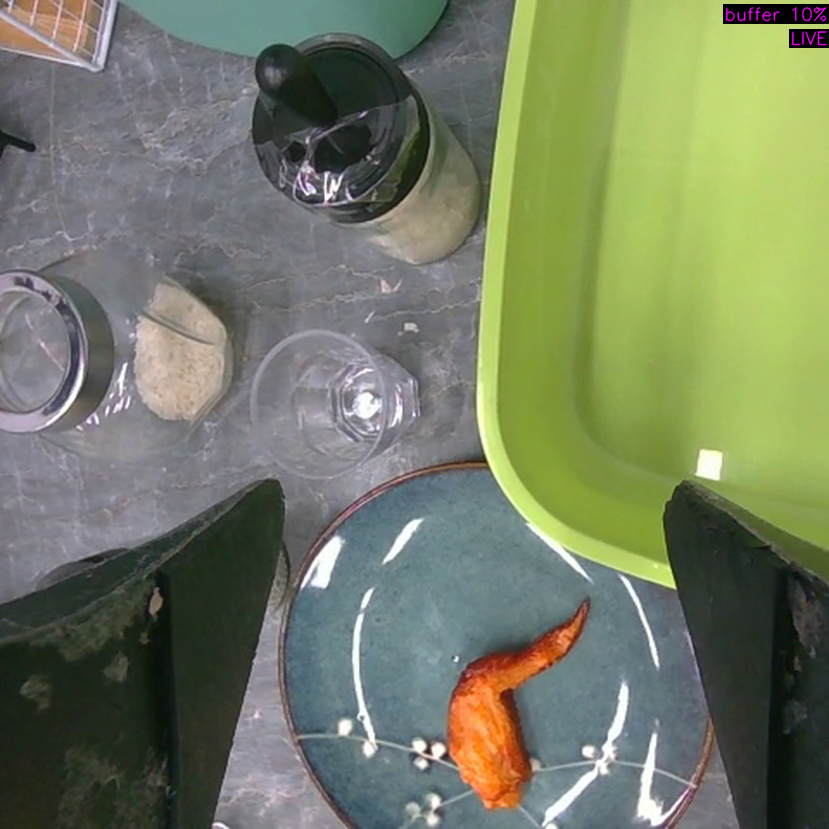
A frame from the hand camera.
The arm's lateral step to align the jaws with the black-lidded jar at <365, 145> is 0.036 meters left.
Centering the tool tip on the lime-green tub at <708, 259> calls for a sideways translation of 0.111 meters right.
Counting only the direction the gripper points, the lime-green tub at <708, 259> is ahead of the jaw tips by 0.173 meters.
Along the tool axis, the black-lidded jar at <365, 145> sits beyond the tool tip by 0.142 meters.
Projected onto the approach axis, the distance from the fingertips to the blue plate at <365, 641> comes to 0.051 meters.
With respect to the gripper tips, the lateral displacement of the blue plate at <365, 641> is 0.057 meters left.
